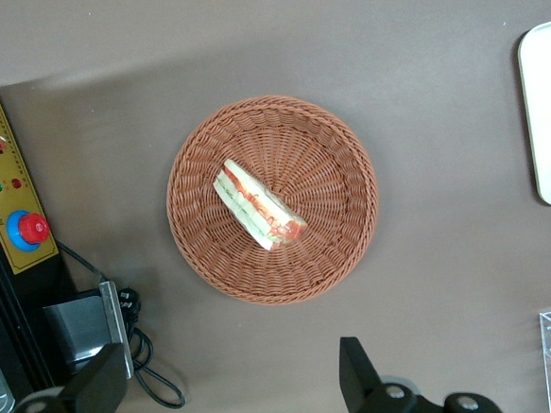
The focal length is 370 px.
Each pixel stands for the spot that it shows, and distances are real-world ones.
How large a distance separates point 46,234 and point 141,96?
0.799 ft

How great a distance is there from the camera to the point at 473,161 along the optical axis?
0.545 meters

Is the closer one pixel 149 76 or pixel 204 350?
pixel 149 76

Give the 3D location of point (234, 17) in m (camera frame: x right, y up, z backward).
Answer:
(-0.056, 0.263, -0.518)

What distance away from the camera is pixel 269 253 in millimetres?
563

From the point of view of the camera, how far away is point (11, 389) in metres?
0.456

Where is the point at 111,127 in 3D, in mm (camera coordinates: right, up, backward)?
(-242, 116, -549)

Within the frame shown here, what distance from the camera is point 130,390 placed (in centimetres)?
63.0

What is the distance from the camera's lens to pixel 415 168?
549mm

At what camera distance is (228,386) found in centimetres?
62.4

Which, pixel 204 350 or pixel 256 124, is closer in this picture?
pixel 256 124

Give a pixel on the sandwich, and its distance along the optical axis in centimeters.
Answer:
(261,212), 45.3 centimeters

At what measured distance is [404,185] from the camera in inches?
21.81

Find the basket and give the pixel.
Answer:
(332,260)

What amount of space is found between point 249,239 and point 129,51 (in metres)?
0.319

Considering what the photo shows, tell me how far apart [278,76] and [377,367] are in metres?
0.498

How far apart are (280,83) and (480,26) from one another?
0.960 feet

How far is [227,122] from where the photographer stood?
1.632 ft

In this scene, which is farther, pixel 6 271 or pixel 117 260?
pixel 117 260
